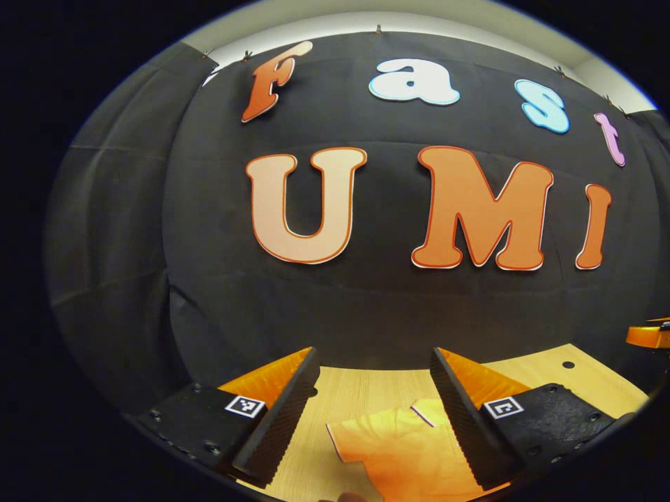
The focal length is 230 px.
Is it the case that the spot at (349, 96) is closer to the camera than the spot at (442, 345)?
yes

Guess how far the spot at (521, 166) is from the lens. (in cm)
34.4 cm

distance camera the spot at (473, 353)
(in cm)
51.8 cm

Checking: how far is the spot at (447, 332) from the spot at (442, 345)? (in cm)
6.0 cm

